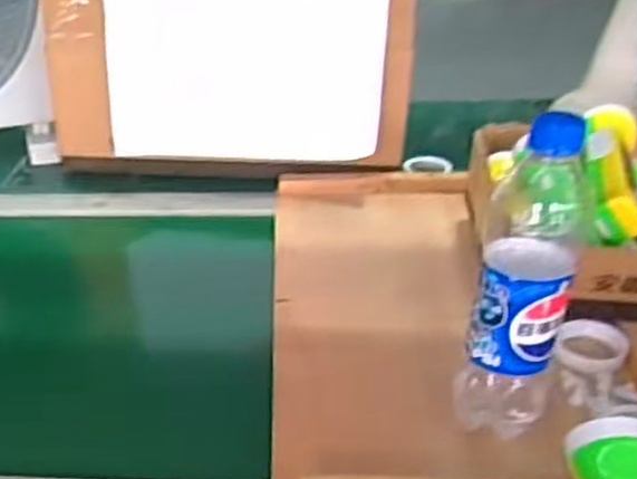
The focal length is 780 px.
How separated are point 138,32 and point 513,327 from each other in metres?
0.542

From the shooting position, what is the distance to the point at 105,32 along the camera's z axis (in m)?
0.866

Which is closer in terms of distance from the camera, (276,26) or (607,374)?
(607,374)

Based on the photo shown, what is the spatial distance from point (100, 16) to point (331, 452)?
1.840 feet

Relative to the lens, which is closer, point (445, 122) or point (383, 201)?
point (383, 201)

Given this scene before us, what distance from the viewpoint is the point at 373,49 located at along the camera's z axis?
2.833ft

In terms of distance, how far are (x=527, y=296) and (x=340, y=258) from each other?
29.6cm

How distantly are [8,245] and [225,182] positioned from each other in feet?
1.115

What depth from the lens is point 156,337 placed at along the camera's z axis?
103.4 centimetres

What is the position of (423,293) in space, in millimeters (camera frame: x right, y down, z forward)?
(93, 51, 745)

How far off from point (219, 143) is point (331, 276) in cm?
23.8

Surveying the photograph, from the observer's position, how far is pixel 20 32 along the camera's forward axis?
3.134 ft

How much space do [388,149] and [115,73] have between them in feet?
1.046

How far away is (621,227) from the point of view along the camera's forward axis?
70.6cm

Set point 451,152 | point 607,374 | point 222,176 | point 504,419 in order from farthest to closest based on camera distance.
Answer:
1. point 451,152
2. point 222,176
3. point 607,374
4. point 504,419

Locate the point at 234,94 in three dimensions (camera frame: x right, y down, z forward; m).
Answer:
(-0.097, -0.161, 0.892)

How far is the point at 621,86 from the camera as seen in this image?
1.071 meters

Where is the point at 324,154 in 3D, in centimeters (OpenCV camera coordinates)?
(0.2, -9.3, 89.9)

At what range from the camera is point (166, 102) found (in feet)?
2.927

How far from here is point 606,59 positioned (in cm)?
107.2

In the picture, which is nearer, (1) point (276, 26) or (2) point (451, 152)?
(1) point (276, 26)

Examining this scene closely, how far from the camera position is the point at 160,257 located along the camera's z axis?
0.975 meters

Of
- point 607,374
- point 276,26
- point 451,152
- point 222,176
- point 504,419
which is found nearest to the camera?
point 504,419
